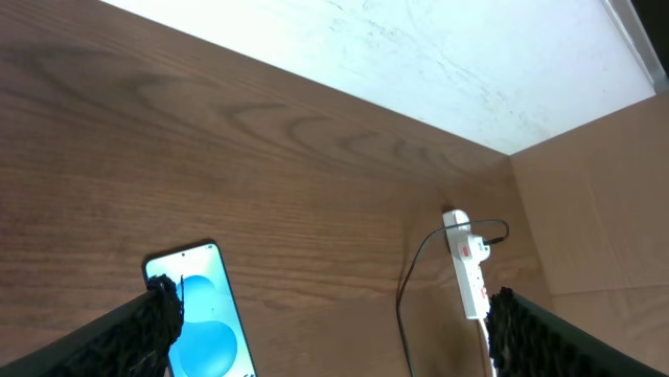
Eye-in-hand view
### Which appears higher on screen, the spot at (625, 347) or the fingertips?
In the 2D image, the fingertips appear higher than the spot at (625, 347).

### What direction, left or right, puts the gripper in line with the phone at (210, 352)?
I'm going with left.

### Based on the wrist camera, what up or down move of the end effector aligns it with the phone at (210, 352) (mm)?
Shift 215 mm down to line up.

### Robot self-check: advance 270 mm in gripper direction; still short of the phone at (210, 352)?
no

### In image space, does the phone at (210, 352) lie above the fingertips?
No.

